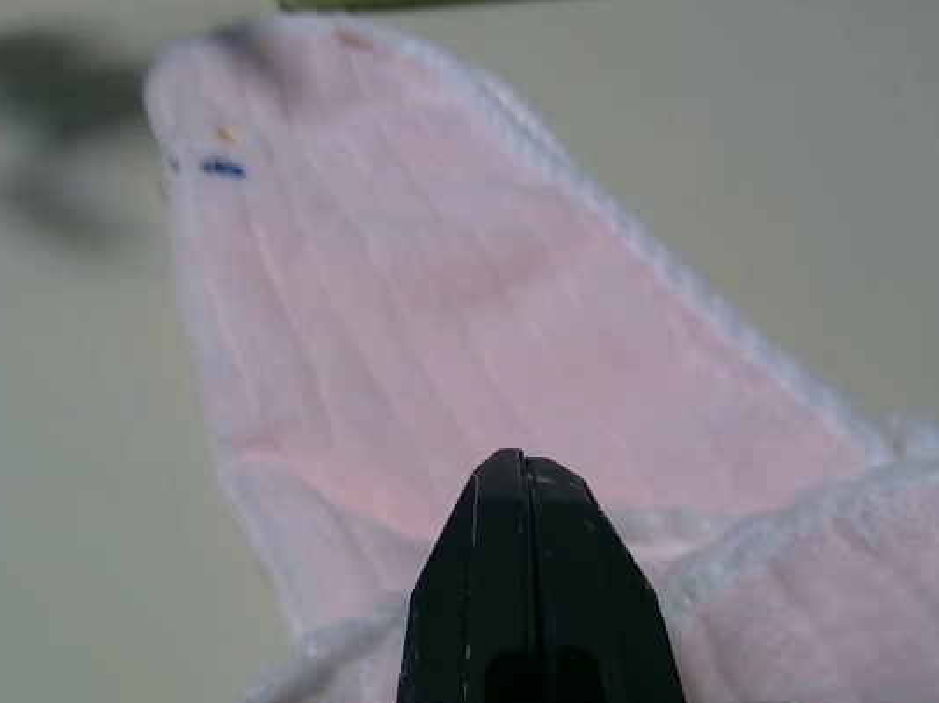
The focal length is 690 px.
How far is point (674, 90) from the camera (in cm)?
25.9
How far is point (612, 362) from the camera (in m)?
0.148
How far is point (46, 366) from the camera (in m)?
0.176
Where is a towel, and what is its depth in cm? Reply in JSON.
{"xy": [415, 296], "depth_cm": 17.1}
